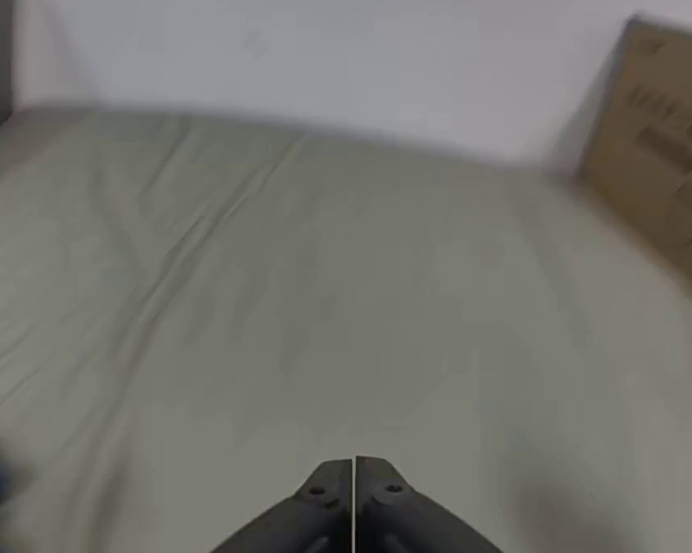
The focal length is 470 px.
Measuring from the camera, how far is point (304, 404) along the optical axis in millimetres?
378

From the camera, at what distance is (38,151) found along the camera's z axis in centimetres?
70.0

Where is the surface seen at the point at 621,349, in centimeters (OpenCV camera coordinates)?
(36.8, 9.8, 54.9)

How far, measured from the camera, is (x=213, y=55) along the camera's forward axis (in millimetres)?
961

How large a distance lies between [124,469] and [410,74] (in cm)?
101.0

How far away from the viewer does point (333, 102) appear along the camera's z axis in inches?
41.39

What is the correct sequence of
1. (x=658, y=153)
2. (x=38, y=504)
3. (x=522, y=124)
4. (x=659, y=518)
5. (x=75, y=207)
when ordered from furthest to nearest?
(x=522, y=124)
(x=658, y=153)
(x=75, y=207)
(x=659, y=518)
(x=38, y=504)

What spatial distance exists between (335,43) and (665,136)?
796 mm

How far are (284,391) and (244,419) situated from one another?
0.152 feet

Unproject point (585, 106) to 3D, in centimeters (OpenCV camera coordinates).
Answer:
(64.3, -45.6, 109.7)

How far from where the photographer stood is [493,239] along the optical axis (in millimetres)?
746

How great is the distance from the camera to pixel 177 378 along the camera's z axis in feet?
1.21

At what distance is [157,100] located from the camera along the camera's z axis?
100.0cm

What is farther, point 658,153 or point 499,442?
point 658,153

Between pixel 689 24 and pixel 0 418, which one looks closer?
pixel 0 418

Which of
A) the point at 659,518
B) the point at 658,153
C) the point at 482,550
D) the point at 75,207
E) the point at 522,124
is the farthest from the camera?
the point at 522,124

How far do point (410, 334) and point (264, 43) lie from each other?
79.6 centimetres

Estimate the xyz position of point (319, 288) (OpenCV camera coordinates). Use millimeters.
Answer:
(-30, 14, 522)

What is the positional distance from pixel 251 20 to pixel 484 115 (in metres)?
0.61

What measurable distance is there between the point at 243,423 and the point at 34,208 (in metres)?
0.45

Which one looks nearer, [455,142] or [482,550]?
[482,550]

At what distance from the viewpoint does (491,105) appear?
42.63 inches

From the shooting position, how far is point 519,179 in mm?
1114
